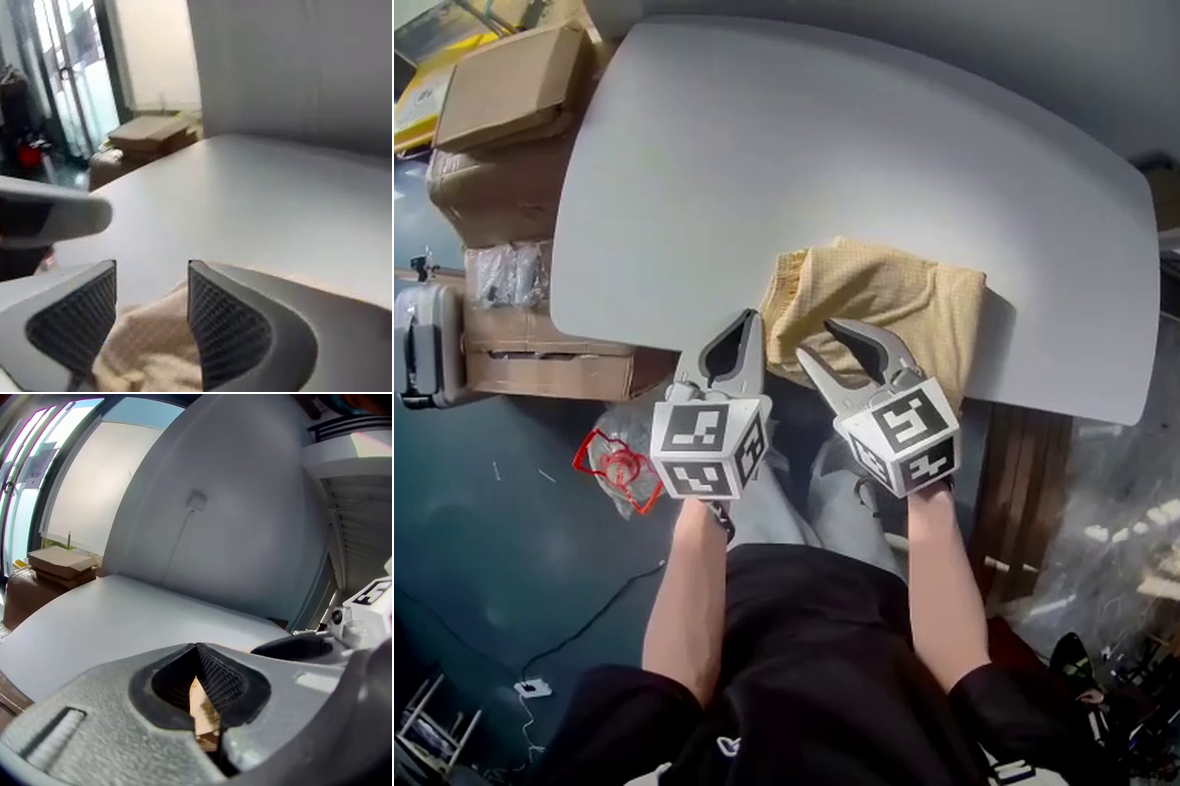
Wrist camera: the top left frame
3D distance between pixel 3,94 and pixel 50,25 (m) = 1.28
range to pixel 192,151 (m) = 0.62
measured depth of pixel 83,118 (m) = 1.90
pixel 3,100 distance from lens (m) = 2.05
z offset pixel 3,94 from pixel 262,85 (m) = 1.42
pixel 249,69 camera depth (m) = 0.58
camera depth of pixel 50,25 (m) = 1.48
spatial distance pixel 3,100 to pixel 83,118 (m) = 1.51
